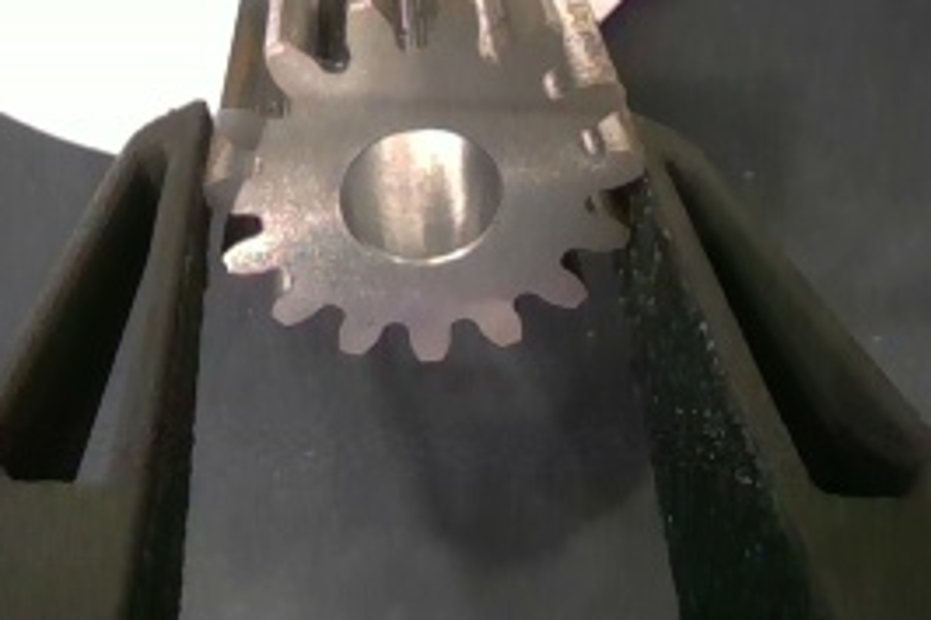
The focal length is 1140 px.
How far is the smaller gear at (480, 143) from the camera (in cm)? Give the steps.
Real size ≈ 3.9 cm
Edge pixels: (227, 94), (640, 174)
Size in the image = √((640 - 227)² + (174 - 94)²) = 421 px
Depth = focal length × real size / size in the image = 1140 × 3.9 / 421 = 10.6 cm
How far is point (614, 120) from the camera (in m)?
0.107
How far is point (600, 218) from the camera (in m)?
0.110
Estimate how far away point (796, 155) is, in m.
0.172
